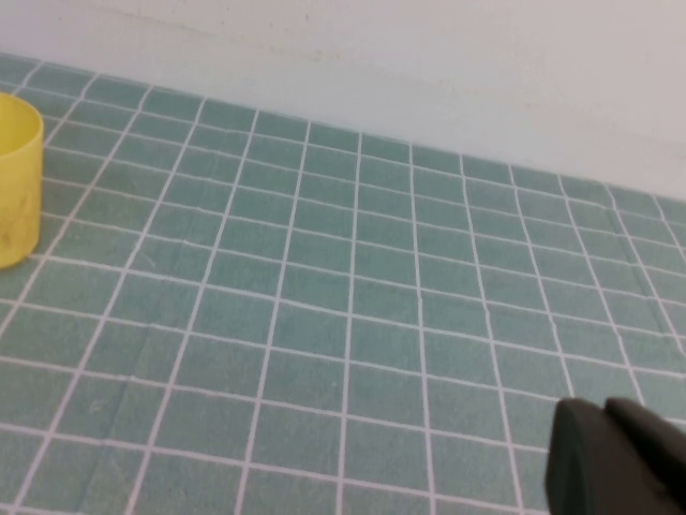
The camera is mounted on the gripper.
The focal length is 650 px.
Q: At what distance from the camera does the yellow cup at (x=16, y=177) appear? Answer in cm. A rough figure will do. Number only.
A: 36
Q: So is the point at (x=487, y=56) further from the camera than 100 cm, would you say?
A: No.
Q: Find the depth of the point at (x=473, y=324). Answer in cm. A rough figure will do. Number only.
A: 47
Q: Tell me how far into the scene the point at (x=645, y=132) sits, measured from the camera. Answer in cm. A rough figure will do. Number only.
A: 65
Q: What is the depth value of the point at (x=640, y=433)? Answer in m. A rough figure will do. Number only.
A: 0.10
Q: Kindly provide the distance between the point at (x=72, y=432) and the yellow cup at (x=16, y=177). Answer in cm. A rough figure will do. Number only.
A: 14
